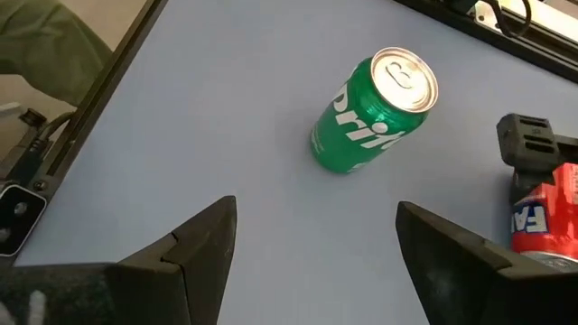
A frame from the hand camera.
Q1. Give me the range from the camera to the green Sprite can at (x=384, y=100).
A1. 19.8cm

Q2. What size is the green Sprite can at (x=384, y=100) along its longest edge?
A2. 12.4cm

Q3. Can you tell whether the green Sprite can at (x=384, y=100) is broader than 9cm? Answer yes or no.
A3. no

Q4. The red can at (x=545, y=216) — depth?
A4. 28.4cm

